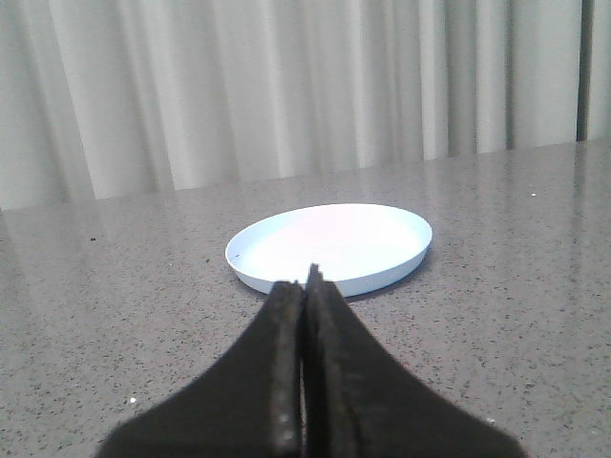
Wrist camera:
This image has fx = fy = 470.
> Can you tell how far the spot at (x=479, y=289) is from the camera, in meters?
0.343 m
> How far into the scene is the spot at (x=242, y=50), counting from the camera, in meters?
0.711 m
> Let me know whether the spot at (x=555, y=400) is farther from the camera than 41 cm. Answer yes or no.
No
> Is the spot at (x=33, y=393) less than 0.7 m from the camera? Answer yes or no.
Yes
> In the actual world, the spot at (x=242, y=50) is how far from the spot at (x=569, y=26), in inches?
19.7 in
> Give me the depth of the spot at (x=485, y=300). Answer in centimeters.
32.9 cm
